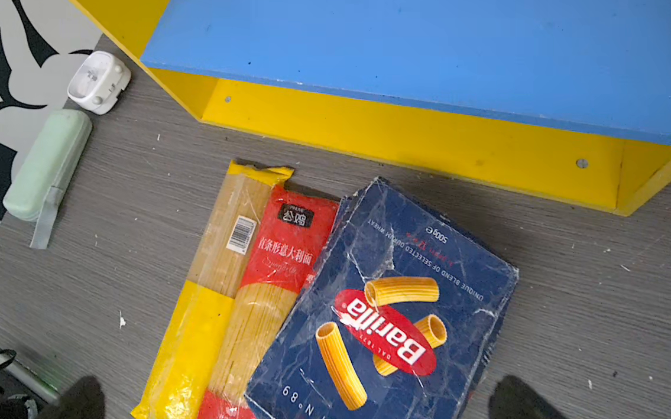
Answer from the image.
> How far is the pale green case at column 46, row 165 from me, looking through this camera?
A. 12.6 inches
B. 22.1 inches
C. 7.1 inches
B. 22.1 inches
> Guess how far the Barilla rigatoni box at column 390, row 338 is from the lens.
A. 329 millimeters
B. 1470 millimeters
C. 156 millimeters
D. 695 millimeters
A. 329 millimeters
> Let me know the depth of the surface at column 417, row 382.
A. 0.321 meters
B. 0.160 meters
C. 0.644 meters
A. 0.321 meters
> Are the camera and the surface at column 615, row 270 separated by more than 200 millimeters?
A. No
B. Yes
B. Yes
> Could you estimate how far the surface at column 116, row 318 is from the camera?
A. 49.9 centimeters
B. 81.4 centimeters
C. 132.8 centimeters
A. 49.9 centimeters
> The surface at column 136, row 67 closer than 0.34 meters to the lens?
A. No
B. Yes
A. No
